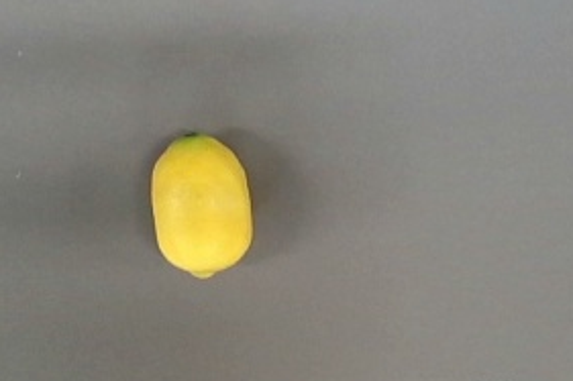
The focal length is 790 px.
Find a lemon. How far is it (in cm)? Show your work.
Pixel: (200, 186)
Opposite edges: (192, 136), (211, 275)
Apparent size = √((211 − 192)² + (275 − 136)²) = 140 px
Actual size ≈ 8.7 cm
Distance = focal length × actual size / apparent size = 790 × 8.7 / 140 = 49.1 cm
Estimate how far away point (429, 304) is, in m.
0.535
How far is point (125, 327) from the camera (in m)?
0.549
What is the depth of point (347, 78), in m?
0.506
